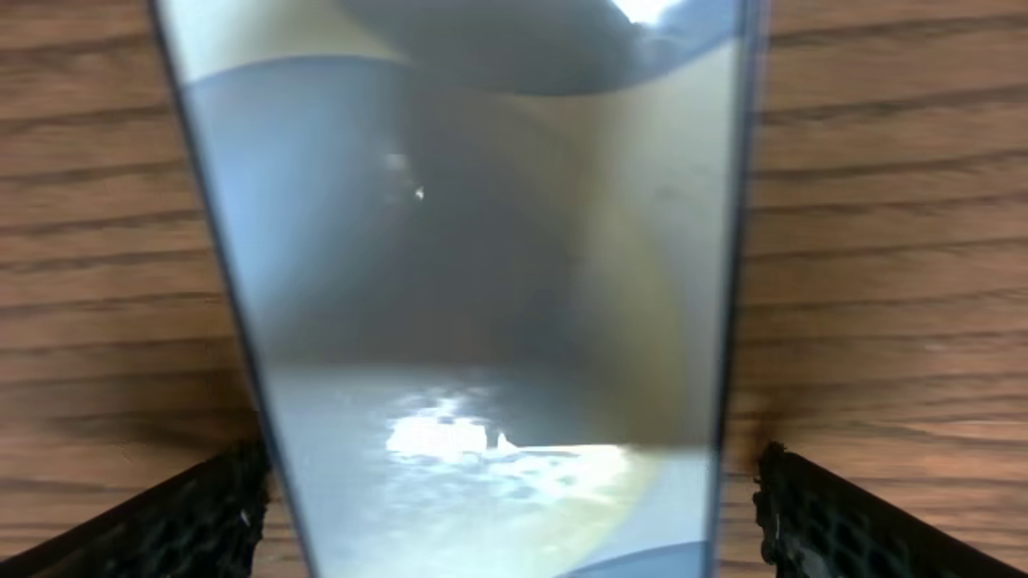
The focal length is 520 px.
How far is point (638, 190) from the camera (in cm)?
7.6
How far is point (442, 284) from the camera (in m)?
0.080
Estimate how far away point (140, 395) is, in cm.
9.0
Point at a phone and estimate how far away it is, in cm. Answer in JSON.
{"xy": [469, 154], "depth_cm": 7.3}
